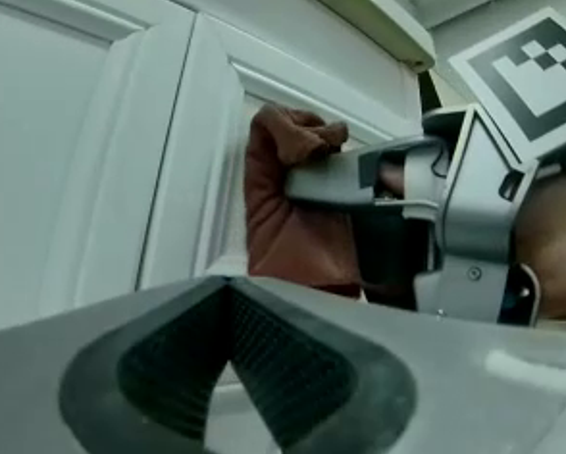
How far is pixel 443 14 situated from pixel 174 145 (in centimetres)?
333.3

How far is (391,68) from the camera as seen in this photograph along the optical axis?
1.127 ft

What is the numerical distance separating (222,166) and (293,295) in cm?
11.5

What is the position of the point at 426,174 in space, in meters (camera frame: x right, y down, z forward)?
(0.070, -0.022, 0.138)

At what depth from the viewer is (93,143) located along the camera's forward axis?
0.448 ft

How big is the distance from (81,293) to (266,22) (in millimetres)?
249

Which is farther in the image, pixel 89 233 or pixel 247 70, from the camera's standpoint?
pixel 247 70

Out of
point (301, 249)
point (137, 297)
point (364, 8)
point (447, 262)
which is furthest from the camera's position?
point (364, 8)

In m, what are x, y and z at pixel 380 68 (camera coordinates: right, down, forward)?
(0.130, -0.188, 0.325)

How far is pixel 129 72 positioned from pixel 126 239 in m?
0.104

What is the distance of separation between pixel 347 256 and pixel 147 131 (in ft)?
0.466

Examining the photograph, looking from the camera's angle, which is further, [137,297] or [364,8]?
[364,8]

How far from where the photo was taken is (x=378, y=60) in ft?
1.063

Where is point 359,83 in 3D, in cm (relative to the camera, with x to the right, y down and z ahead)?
(8.9, -15.1, 29.2)

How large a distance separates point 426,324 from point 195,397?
3.08 inches

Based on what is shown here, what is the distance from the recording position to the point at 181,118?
0.168 meters

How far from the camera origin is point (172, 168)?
0.168 meters

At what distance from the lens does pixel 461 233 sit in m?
0.117

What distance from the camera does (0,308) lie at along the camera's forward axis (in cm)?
11.6

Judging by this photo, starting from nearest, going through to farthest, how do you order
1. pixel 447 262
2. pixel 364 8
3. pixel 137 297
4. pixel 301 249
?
pixel 137 297, pixel 447 262, pixel 301 249, pixel 364 8

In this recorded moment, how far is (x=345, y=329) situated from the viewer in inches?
3.32

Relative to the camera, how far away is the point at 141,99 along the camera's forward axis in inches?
5.89
